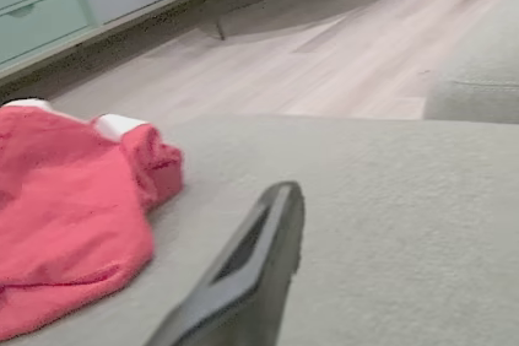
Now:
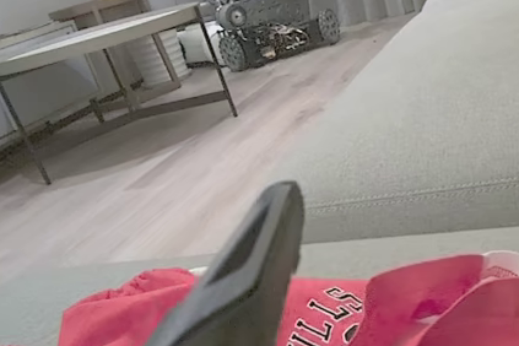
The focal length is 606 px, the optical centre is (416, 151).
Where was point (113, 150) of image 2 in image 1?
[281, 13]
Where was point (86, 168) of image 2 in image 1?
[256, 28]
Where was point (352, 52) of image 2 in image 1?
out of view
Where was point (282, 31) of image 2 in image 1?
out of view
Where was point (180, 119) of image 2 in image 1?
out of view
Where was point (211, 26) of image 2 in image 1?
out of view
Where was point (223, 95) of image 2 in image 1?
out of view
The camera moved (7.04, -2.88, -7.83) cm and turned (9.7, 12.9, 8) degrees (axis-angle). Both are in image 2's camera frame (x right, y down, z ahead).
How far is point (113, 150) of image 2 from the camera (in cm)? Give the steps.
Match in image 1: (281, 13)
Lens distortion: small
Corrected for the turn = (281, 13) rotated by (-9.7, -12.9, -8) degrees = (120, 142)
Disparity in y = 142 − 150 = -8 px, too small to triangulate
Estimated depth ≈ 242.8 cm
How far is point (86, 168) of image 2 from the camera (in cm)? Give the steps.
Match in image 1: (256, 28)
Lens distortion: small
Corrected for the turn = (256, 28) rotated by (-9.7, -12.9, -8) degrees = (93, 161)
Disparity in x = 93 − 86 = 7 px, too small to triangulate
Estimated depth ≈ 227.9 cm
